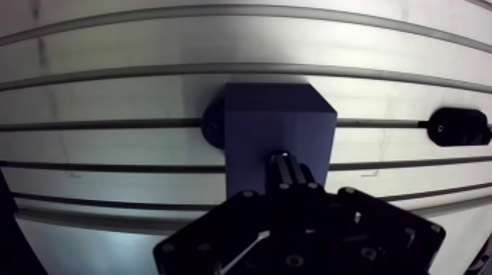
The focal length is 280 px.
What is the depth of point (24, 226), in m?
0.30
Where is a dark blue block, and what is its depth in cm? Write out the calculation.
Pixel: (280, 118)
Endpoints: (225, 140), (332, 138)
Apparent span = sqrt((332 - 225)^2 + (140 - 138)^2) = 107 px
Physical span: about 7.2 cm
Depth = focal length * physical span / apparent span = 280 * 7.2 / 107 = 18.8 cm
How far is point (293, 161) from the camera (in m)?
0.17
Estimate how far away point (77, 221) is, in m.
0.30
